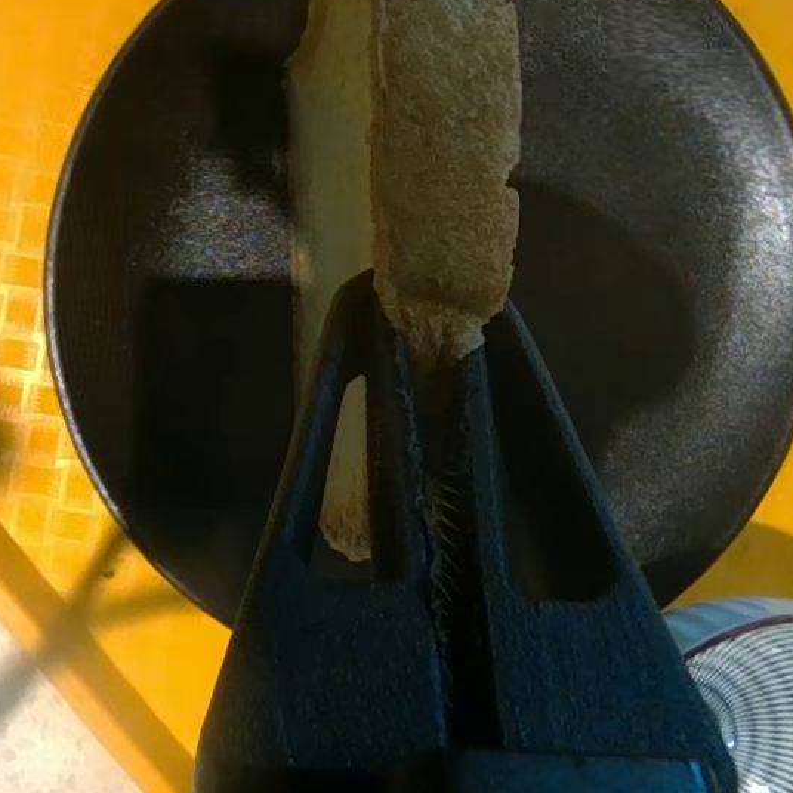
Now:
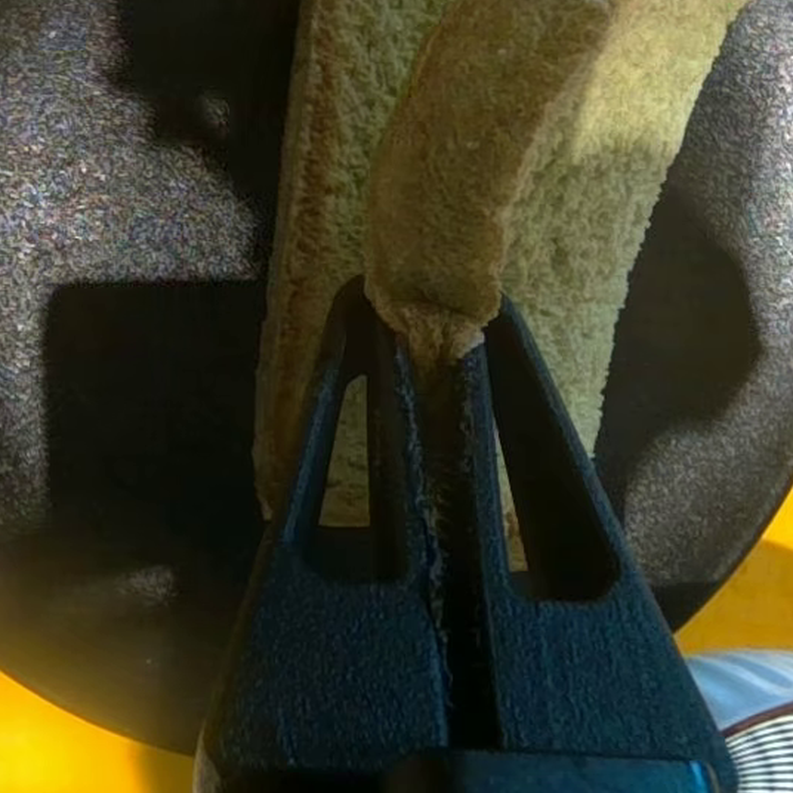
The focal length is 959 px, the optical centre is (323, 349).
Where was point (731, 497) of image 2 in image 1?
[728, 484]
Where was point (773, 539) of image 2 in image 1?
[767, 522]
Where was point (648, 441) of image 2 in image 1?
[662, 440]
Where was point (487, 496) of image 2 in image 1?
on the gripper
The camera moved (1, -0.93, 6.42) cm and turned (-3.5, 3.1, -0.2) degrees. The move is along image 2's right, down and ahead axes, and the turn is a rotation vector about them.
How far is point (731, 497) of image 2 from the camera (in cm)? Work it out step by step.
Same point in image 1: (728, 484)
Lens distortion: small
Without the rotation = (728, 484) rotated by (3.5, -3.1, 0.2) degrees = (665, 424)
Parallax in y = 424 − 497 = -73 px
Pixels from centre = 424 − 349 = 75 px
Depth = (focal length × move down − pixels from centre × move ahead) ÷ parallax = (959 × (-0.93) − 75 × 6.42) ÷ (-73) = (-891.87 − 481.5) ÷ (-73) = -1373.37 ÷ (-73) = 18.8 cm
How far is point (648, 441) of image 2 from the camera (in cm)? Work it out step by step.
Same point in image 1: (662, 440)
Lens distortion: small
Without the rotation = (662, 440) rotated by (3.5, -3.1, 0.2) degrees = (603, 381)
Parallax in y = 381 − 441 = -60 px
Pixels from centre = 381 − 349 = 32 px
Depth = (focal length × move down − pixels from centre × move ahead) ÷ parallax = (959 × (-0.93) − 32 × 6.42) ÷ (-60) = (-891.87 − 205.44) ÷ (-60) = -1097.31 ÷ (-60) = 18.3 cm
